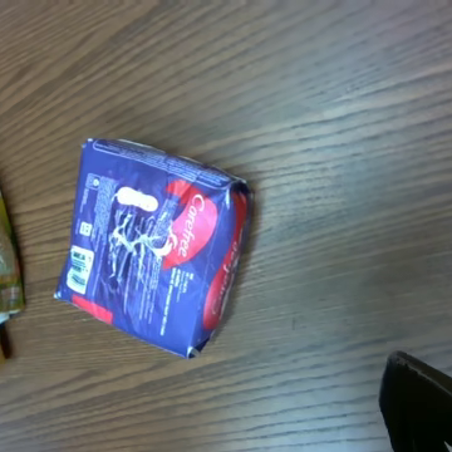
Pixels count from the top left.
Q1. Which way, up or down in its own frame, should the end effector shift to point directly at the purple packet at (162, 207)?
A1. Down

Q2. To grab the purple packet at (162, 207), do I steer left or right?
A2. Left

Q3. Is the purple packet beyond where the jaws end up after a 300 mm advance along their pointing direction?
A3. No

